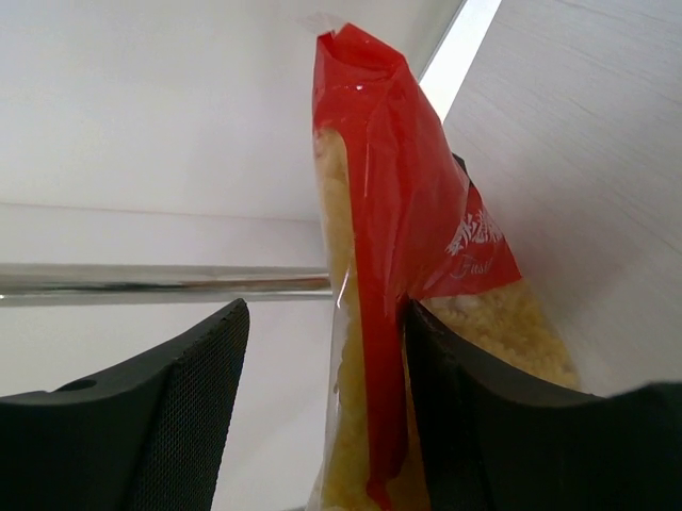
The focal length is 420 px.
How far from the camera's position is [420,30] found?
401 millimetres

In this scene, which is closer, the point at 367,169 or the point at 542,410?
the point at 542,410

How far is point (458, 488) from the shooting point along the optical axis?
76 mm

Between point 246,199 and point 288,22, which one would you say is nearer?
point 288,22

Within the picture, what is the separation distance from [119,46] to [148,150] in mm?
107

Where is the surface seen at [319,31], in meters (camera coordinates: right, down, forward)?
(-0.020, -0.207, 0.377)

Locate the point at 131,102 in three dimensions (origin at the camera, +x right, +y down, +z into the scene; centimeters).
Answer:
(-19.1, -14.3, 37.9)

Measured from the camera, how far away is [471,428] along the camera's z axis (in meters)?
0.068

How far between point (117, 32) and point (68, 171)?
0.160 m

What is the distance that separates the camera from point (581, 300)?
0.187 m

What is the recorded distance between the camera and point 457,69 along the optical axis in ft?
1.164

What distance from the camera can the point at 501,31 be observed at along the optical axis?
0.231 meters

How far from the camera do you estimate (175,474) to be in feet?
0.268

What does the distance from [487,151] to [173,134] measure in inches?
12.41

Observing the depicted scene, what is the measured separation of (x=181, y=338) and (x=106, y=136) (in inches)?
14.59

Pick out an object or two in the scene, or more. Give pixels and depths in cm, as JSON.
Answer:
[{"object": "metal rod", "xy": [159, 281], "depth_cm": 25.2}, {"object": "red-topped bag", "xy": [373, 169], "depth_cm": 11.4}]

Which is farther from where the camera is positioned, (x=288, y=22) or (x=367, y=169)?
(x=288, y=22)

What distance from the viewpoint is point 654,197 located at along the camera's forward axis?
16.1 centimetres
